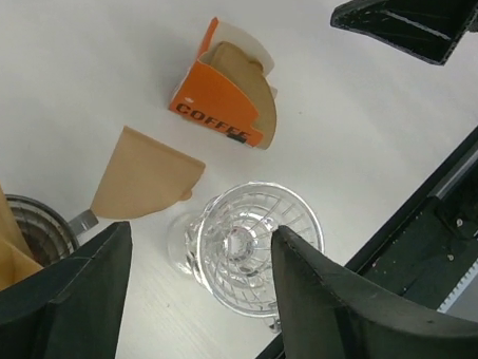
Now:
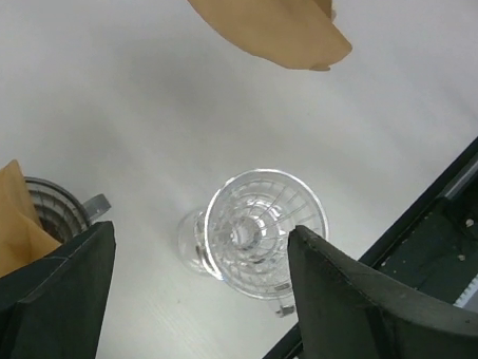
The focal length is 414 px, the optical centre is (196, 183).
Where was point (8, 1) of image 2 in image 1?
out of view
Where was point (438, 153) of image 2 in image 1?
[430, 152]
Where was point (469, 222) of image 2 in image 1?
[458, 221]
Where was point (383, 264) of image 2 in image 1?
[373, 265]
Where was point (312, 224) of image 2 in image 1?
[307, 238]
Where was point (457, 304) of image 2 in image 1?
[443, 304]
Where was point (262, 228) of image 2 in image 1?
[254, 238]
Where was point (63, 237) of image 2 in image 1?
[49, 253]
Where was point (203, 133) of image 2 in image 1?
[193, 132]
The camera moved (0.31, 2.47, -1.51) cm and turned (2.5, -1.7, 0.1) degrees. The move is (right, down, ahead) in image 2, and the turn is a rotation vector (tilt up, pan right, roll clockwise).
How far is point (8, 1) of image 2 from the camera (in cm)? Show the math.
Match in image 1: out of view, so can't triangulate
Estimated depth ≈ 53.7 cm
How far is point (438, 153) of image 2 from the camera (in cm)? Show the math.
Match in image 1: (430, 152)
Lens distortion: small
Without the rotation = (430, 152) rotated by (-2.5, 1.7, -0.1) degrees = (446, 169)
Disparity in y = 169 − 153 = 16 px
Pixels from centre = 169 − 183 = -14 px
Depth = (focal length × move down − pixels from centre × move ahead) / disparity = (414 × 2.47 − (-14) × (-1.51)) / 16 = (1022.58 − 21.14) / 16 = 1001.44 / 16 = 62.6 cm
